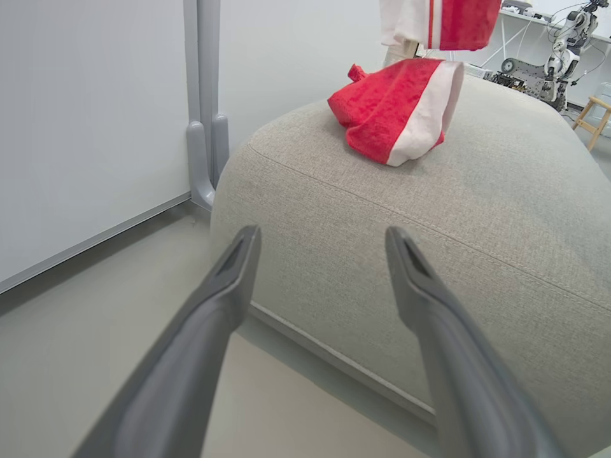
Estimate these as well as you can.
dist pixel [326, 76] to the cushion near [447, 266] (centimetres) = 86.5
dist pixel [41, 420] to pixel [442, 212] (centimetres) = 55.5
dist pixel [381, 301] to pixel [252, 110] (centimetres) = 60.3
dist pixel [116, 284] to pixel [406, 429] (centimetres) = 54.7
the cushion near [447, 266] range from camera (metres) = 0.295
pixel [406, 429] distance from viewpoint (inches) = 18.1
